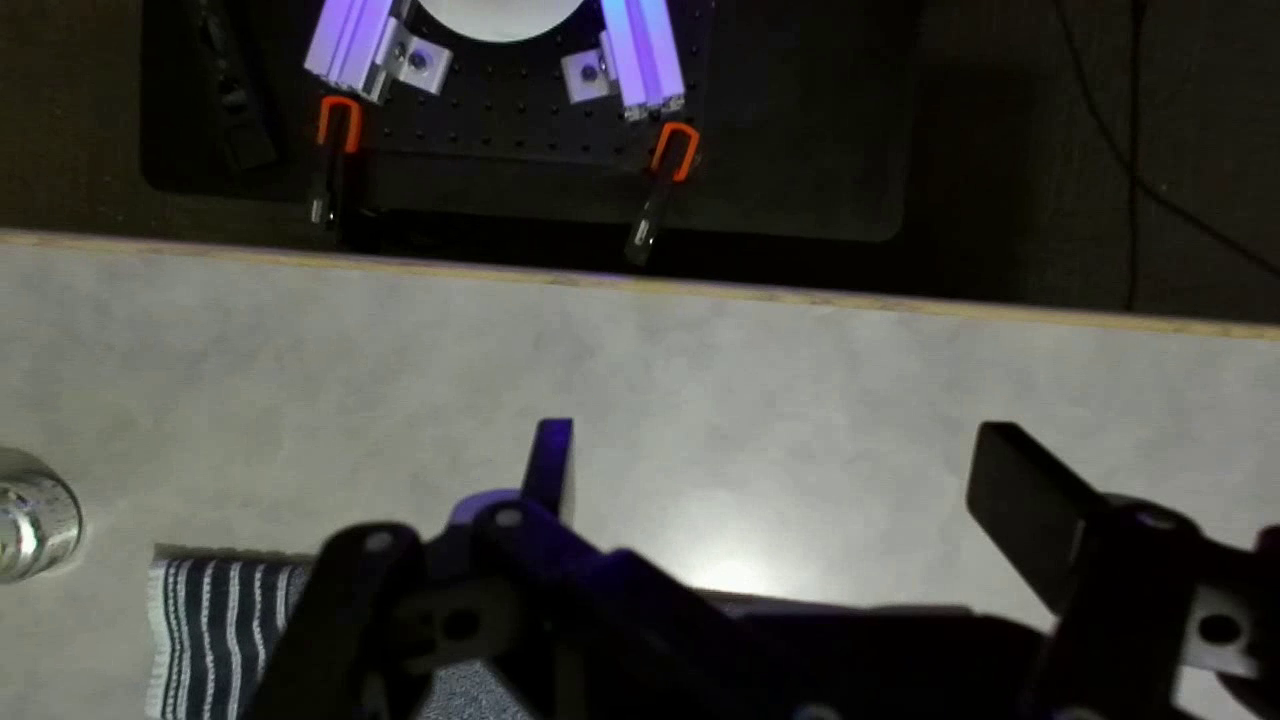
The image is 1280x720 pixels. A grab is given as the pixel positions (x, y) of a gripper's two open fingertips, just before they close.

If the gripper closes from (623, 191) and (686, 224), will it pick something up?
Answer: Yes

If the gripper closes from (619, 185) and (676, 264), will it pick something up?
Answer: Yes

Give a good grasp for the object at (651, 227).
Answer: [[635, 184], [683, 205]]

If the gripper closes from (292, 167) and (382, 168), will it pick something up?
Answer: Yes

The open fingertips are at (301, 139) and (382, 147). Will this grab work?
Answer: Yes

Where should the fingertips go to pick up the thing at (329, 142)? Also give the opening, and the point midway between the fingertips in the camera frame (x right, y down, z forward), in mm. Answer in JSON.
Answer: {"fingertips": [[308, 163], [364, 173]], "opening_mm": 43, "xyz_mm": [-233, -150, 562]}

